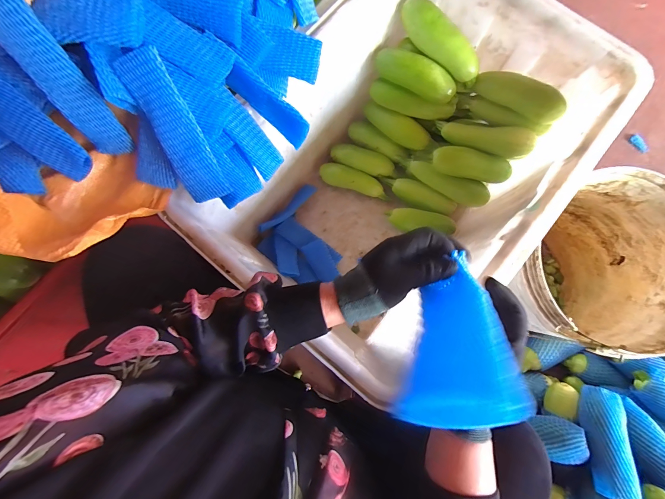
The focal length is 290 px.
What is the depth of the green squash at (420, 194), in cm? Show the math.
Endpoints: (385, 179), (452, 213)
Actual size: about 20.6 cm
Size in the image = sqrt((452 - 385)^2 + (213 - 179)^2) = 75 px
Distance from the camera = focal length * actual size / size in the image = 290 * 20.6 / 75 = 79.7 cm
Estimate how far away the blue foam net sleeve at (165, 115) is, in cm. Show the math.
Endpoints: (130, 51), (213, 198)
Actual size: about 22.4 cm
Size in the image = sqrt((213 - 130)^2 + (198 - 51)^2) = 169 px
Distance from the camera = focal length * actual size / size in the image = 290 * 22.4 / 169 = 38.4 cm
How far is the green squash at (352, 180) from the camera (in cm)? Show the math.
Endpoints: (319, 170), (383, 188)
Actual size: about 18.2 cm
Size in the image = sqrt((383 - 319)^2 + (188 - 170)^2) = 66 px
Distance from the camera = focal length * actual size / size in the image = 290 * 18.2 / 66 = 80.0 cm
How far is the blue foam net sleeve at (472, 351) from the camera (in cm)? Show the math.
Endpoints: (461, 250), (461, 430)
Actual size: about 13.6 cm
Size in the image = 430 - 250 = 180 px
Distance from the camera = focal length * actual size / size in the image = 290 * 13.6 / 180 = 21.9 cm
